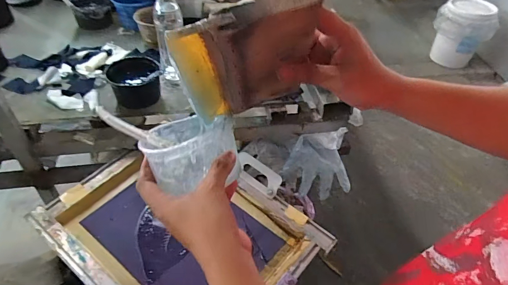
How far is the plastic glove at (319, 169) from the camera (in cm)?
86.1
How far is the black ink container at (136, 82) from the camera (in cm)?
77.9
